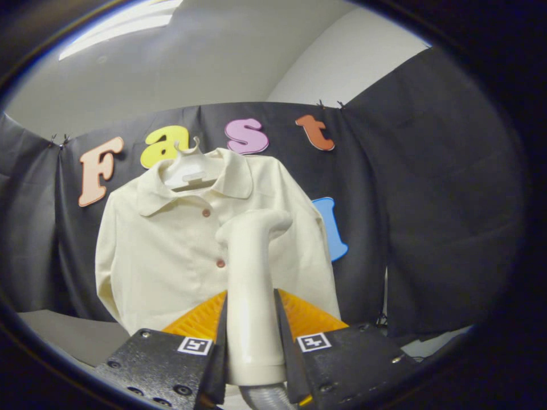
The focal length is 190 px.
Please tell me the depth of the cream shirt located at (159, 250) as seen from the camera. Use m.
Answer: Estimated at 0.256 metres.
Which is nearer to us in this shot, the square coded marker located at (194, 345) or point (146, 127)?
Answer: The square coded marker located at (194, 345), by the look of it.
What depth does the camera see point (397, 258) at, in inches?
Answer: Depth: 29.5 inches.
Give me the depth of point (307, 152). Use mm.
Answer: 885 millimetres or so.
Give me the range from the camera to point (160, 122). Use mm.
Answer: Roughly 717 millimetres from the viewpoint.
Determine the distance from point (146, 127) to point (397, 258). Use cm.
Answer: 144.5 centimetres
